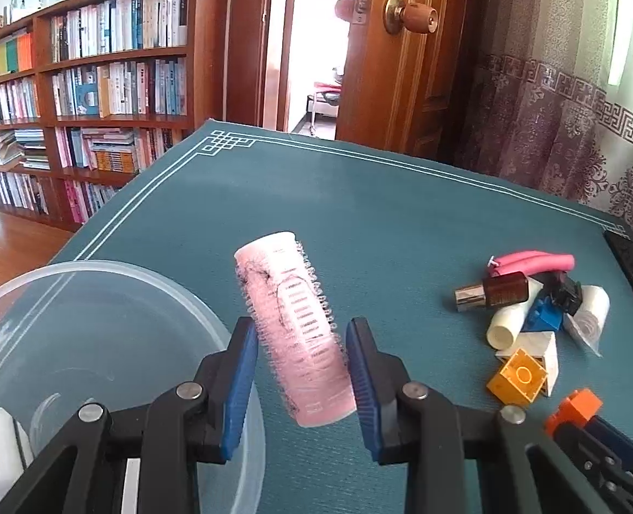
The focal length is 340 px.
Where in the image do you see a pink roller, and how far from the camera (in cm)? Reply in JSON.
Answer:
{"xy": [294, 328], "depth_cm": 11.6}

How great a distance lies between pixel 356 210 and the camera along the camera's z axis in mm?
337

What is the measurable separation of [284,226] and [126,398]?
0.20 metres

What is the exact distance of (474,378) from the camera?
0.20 meters

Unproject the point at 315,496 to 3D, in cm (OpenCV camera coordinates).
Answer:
(0.1, 12.1, 13.7)

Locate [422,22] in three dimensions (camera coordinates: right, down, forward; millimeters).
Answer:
(165, -348, 394)

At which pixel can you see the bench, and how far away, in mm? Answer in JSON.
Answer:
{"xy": [389, 230], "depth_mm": 319}

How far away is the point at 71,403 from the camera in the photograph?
0.14m

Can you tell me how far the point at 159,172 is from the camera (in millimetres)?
358

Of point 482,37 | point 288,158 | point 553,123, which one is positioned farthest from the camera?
point 482,37

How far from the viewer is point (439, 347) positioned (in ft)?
0.71

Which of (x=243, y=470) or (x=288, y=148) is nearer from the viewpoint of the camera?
(x=243, y=470)

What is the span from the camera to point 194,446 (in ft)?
0.21

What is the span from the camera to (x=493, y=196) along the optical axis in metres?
0.41

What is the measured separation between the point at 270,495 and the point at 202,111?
3.557 feet

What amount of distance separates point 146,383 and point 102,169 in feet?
4.47

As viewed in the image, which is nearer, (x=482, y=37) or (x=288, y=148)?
(x=288, y=148)

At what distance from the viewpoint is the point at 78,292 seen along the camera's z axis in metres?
0.19

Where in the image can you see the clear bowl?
(8, 306)

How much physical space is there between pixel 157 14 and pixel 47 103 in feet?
2.22
